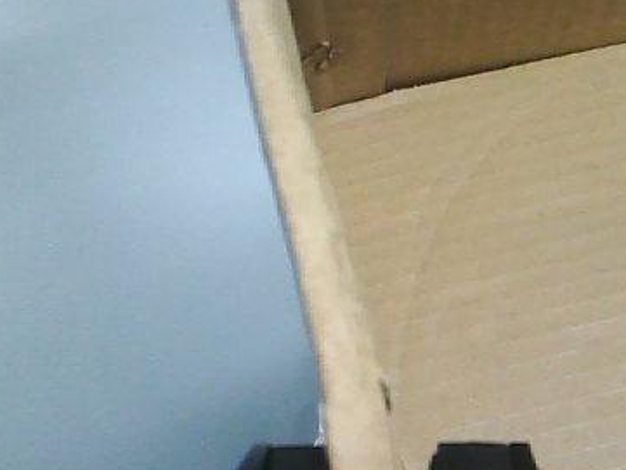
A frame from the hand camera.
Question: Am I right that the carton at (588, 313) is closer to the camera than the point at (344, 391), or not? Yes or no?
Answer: no

